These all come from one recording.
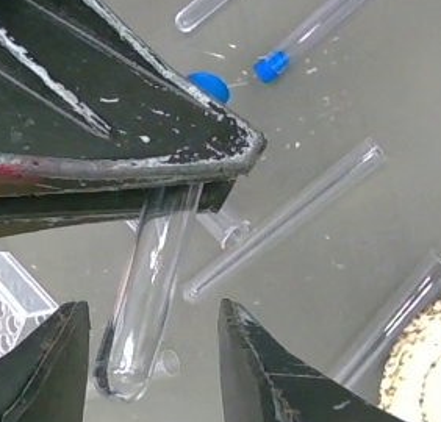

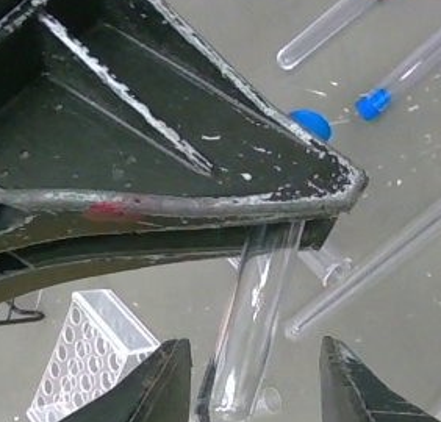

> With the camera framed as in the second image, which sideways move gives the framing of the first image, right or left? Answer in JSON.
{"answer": "right"}
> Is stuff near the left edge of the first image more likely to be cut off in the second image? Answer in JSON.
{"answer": "no"}
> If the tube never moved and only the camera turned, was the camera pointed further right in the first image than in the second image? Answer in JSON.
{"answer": "yes"}
